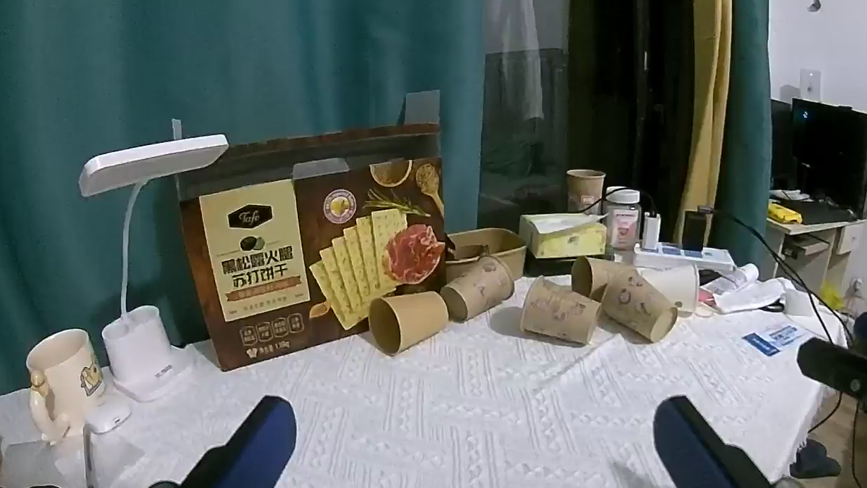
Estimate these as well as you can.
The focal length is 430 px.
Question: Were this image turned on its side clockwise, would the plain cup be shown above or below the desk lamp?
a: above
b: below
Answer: b: below

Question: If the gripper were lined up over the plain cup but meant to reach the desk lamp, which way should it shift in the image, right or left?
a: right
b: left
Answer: b: left

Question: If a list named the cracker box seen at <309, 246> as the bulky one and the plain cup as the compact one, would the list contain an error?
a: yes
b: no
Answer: b: no

